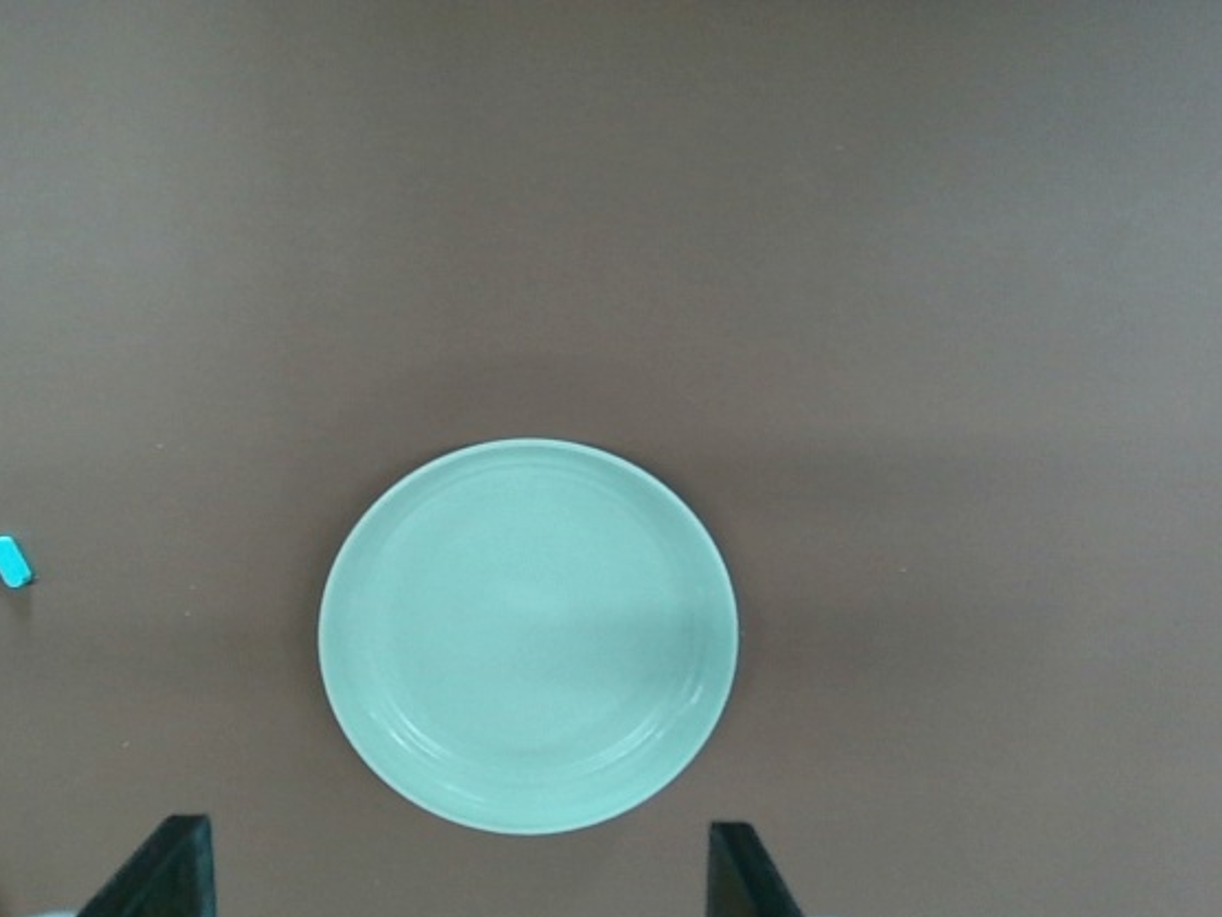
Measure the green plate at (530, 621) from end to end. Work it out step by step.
True size ≈ 19.9 cm
Edges: (319, 636), (737, 636)
Apparent size = 737 − 319 = 418 px
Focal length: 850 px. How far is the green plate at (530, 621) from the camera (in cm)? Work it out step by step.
Depth = focal length × true size / apparent size = 850 × 19.9 / 418 = 40.5 cm
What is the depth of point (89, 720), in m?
0.443
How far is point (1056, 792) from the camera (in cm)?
44.8
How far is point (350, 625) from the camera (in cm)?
41.5
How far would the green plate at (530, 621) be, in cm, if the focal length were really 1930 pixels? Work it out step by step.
Depth = focal length × true size / apparent size = 1930 × 19.9 / 418 = 91.9 cm
